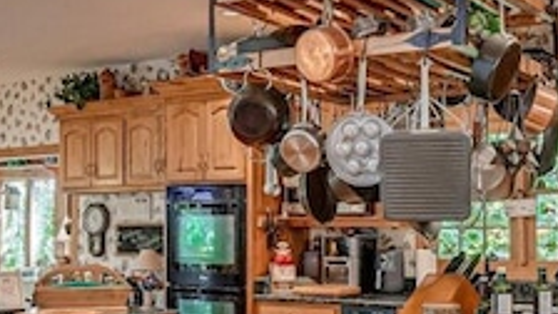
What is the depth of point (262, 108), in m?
2.62
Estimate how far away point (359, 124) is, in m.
2.40
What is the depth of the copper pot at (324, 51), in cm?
228.5
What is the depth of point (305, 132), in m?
2.52
